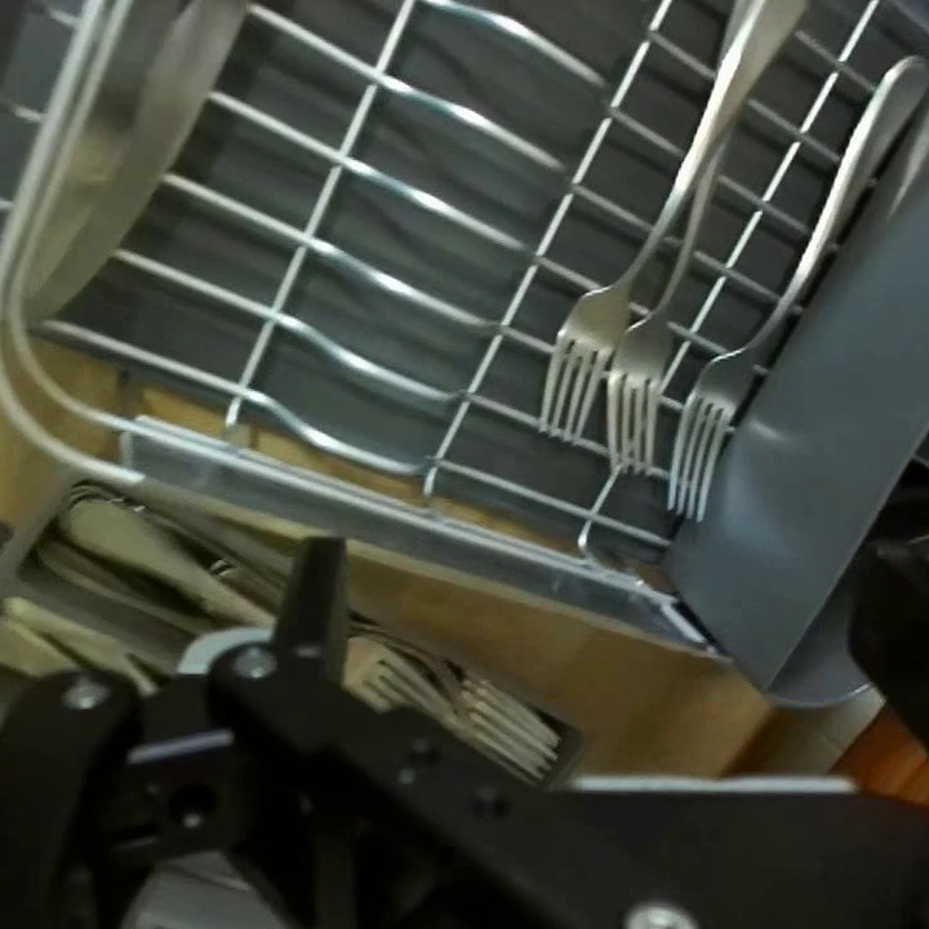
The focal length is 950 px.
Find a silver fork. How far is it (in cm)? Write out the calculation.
Pixel: (724, 382)
Endpoints: (669, 504), (904, 59)
Apparent size = √((904 - 669)² + (504 - 59)²) = 503 px
Actual size ≈ 21.4 cm
Distance = focal length × actual size / apparent size = 950 × 21.4 / 503 = 40.4 cm
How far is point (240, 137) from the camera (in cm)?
35.0
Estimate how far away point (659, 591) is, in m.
0.436
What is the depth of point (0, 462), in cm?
39.5
